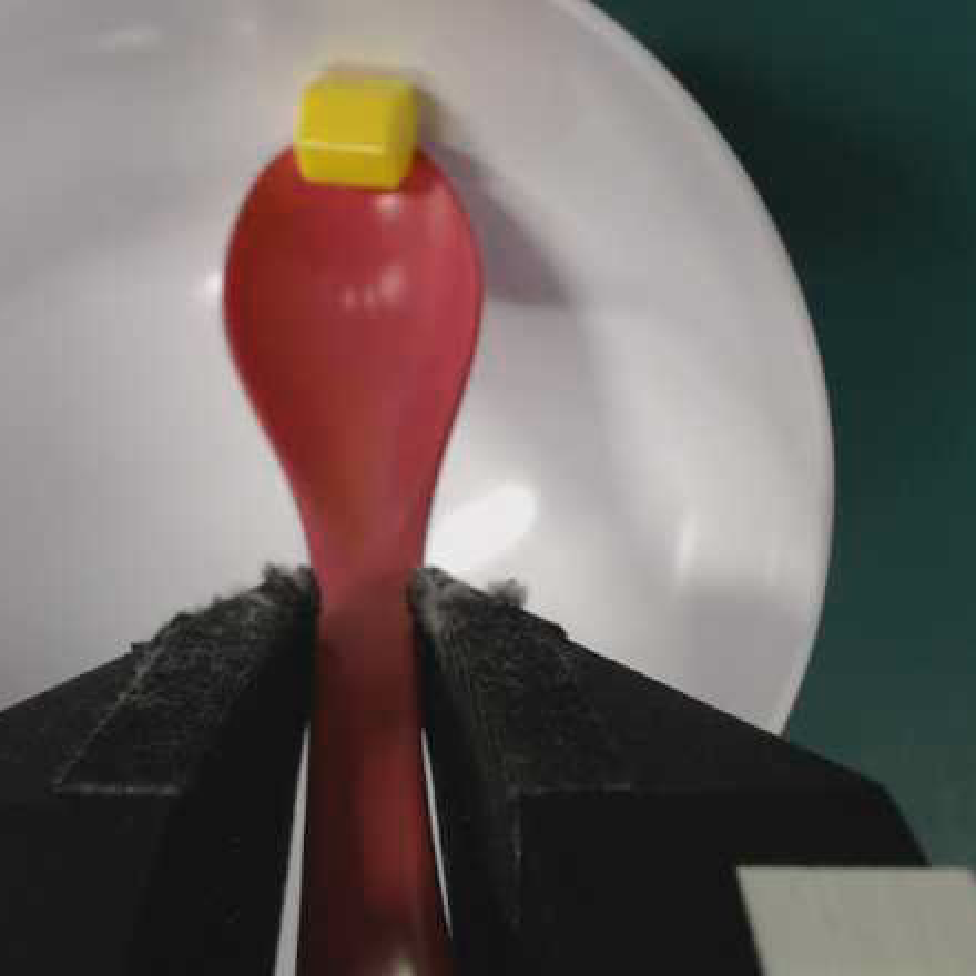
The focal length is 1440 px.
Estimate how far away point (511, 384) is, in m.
0.233
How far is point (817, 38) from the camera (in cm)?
24.1
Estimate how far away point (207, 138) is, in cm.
22.8
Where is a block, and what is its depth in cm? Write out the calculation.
Location: (358, 131)
Endpoints: (296, 124), (416, 135)
Size in pixels = sqrt((416 - 296)**2 + (135 - 124)**2) = 121 px
True size ~ 1.6 cm
Distance = focal length * true size / size in pixels = 1440 * 1.6 / 121 = 19.0 cm
